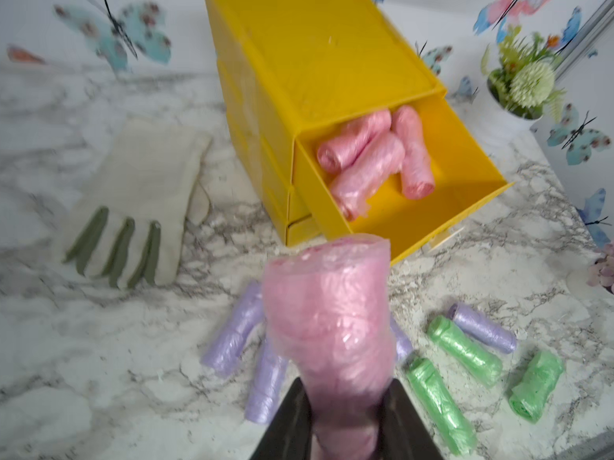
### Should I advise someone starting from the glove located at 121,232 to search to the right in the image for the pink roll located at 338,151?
Yes

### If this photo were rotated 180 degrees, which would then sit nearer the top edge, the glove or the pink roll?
The glove

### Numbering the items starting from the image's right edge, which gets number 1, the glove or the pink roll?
The pink roll

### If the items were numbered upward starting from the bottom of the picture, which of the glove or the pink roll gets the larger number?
The pink roll

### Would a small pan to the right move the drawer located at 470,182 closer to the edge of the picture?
No

